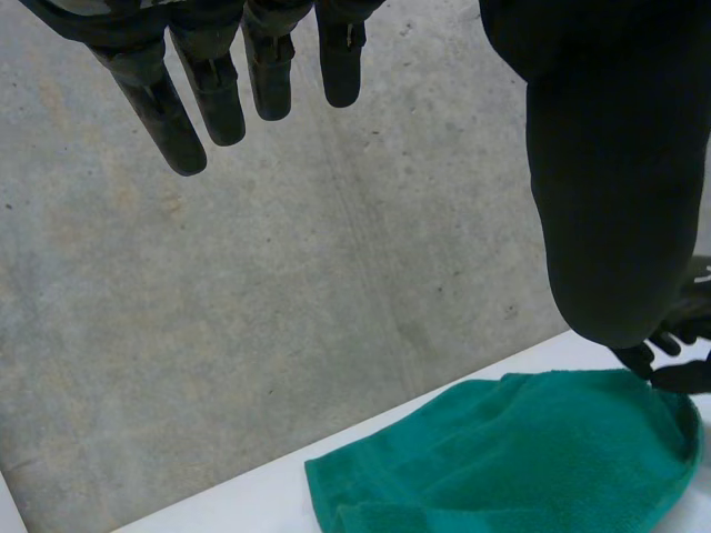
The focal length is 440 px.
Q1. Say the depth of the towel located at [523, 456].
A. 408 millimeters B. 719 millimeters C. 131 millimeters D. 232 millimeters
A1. A

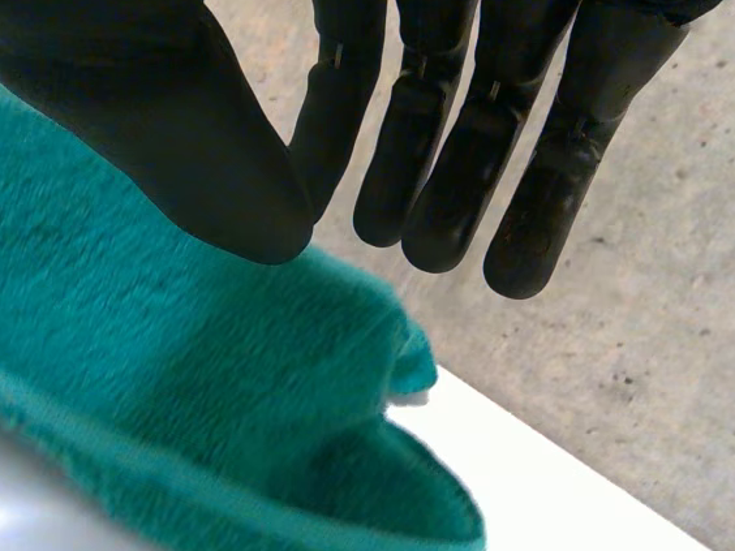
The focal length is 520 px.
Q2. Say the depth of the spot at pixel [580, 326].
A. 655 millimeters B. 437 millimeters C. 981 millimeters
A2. B

